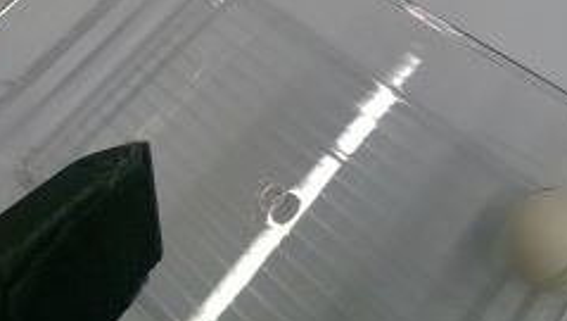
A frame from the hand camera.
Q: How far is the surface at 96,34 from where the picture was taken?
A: 314 mm or so.
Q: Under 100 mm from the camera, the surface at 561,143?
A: No.
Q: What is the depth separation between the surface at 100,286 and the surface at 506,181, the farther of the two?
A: 144 mm more distance.
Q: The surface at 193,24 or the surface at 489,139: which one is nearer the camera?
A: The surface at 489,139 sits closer.
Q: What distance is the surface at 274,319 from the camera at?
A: 231 mm or so.
